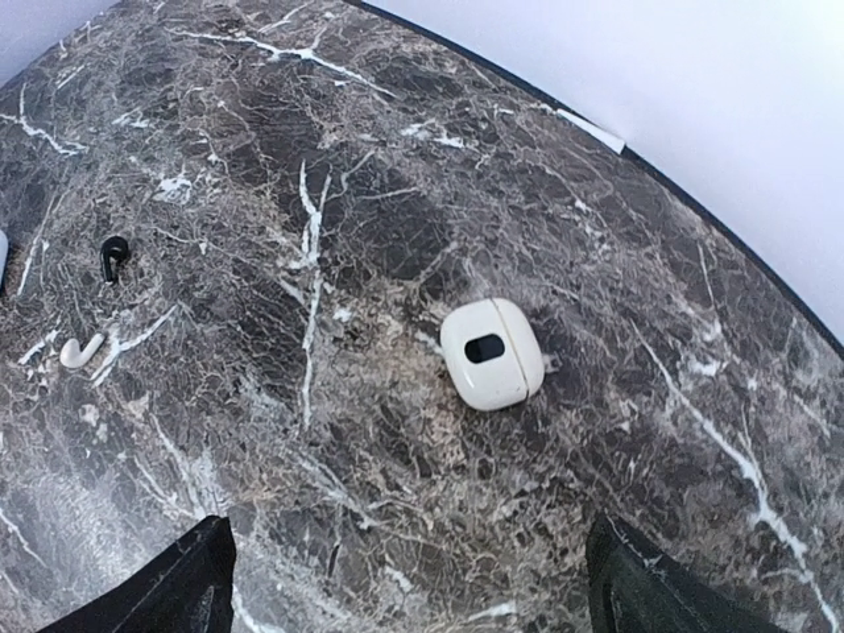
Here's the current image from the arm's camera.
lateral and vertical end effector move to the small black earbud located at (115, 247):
187 millimetres to the left, then 23 millimetres up.
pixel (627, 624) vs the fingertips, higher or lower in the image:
Lower.
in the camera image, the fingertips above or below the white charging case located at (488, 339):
Below.
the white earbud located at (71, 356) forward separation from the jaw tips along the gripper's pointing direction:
122 millimetres.
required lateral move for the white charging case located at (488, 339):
Right.
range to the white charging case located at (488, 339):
209 millimetres.
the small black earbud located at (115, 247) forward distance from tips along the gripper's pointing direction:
175 millimetres.
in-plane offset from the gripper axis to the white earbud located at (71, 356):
200 millimetres to the left, then 26 millimetres down.
